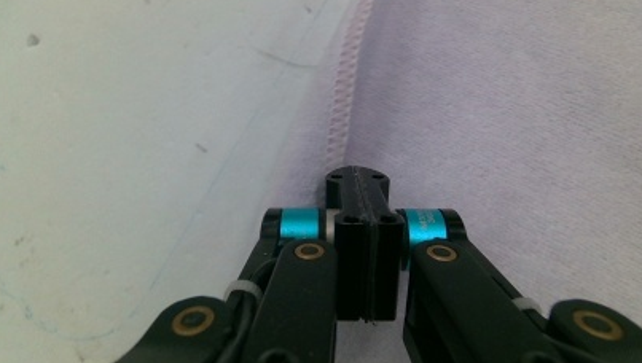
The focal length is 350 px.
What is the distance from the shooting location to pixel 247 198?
0.398 ft

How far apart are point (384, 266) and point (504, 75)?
0.076 meters

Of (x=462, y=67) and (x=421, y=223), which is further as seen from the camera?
(x=462, y=67)

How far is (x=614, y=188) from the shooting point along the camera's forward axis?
0.322ft

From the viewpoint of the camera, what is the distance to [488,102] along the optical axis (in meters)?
0.108

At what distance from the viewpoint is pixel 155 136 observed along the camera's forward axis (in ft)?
0.436

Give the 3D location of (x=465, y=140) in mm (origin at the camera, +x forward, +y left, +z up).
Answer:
(108, -46, 13)

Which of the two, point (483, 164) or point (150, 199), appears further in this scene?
point (150, 199)

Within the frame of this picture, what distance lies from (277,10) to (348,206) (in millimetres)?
89

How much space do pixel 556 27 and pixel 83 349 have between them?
19.6 centimetres

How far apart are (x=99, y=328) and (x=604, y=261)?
0.548 ft

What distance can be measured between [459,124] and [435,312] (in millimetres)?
69

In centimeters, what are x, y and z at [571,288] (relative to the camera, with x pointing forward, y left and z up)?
(9.7, -7.1, -3.0)

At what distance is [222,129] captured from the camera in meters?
0.127

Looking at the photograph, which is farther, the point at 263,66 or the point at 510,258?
the point at 263,66

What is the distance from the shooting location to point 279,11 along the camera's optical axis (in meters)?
0.129

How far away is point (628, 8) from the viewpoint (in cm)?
10.4

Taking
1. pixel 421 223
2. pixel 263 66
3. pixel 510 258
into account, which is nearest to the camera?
pixel 421 223

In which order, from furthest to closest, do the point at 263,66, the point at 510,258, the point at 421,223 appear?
the point at 263,66 → the point at 510,258 → the point at 421,223

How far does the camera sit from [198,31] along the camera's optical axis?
13.5 centimetres

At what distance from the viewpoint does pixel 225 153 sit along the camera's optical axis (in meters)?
0.125

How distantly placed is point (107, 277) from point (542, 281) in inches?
5.78

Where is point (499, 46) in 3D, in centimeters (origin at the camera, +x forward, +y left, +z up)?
(11.0, -5.7, 4.3)
